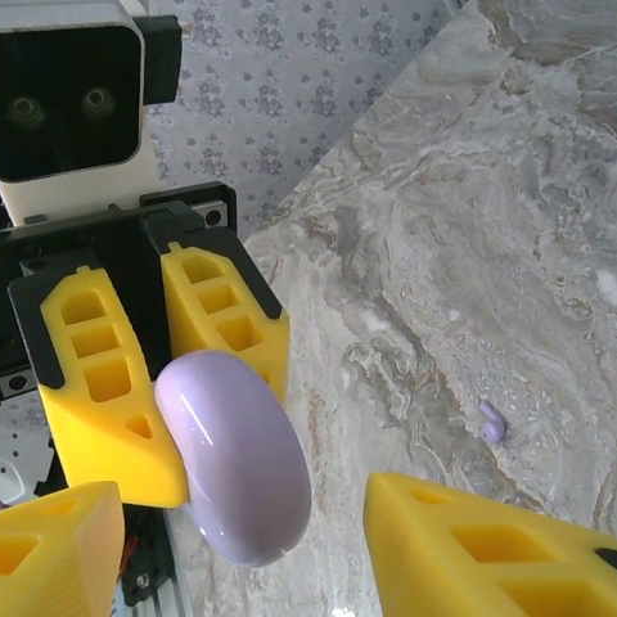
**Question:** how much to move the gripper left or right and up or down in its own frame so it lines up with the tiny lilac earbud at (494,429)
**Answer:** It's 18.4 centimeters right and 15.9 centimeters down in the gripper's frame.

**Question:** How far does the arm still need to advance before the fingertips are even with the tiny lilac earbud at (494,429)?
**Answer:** 21.6 centimeters along the approach axis.

